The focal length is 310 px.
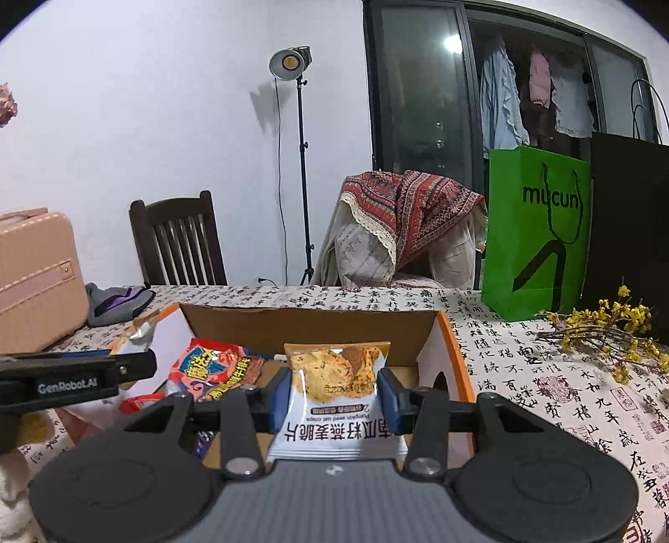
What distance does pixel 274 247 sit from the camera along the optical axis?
1858 millimetres

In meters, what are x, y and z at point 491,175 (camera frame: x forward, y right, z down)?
(0.437, 0.258, -0.209)

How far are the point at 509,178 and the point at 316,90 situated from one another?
61.45 inches

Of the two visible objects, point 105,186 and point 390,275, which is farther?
point 390,275

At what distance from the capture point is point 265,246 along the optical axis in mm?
1732

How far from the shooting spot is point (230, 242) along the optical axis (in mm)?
1368

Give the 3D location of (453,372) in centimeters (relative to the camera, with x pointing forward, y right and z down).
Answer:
(22.5, 9.1, 5.5)

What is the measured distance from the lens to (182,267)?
38.57 inches

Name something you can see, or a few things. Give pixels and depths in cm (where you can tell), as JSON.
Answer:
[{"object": "pink hard-shell suitcase", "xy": [34, 272]}, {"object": "red patterned woven throw", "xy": [414, 213], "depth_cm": 98.0}, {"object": "black tripod floor lamp", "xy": [293, 63], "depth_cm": 124.5}, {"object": "plain white wall", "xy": [146, 125], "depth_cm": 75.0}]

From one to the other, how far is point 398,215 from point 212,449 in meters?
0.958

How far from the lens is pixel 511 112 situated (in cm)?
180.1

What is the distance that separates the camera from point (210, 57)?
97.3 centimetres

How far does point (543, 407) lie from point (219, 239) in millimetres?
1302

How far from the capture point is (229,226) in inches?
53.01

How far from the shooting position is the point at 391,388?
0.112 meters

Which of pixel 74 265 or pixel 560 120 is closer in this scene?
pixel 74 265

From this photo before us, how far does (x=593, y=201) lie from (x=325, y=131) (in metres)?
1.546
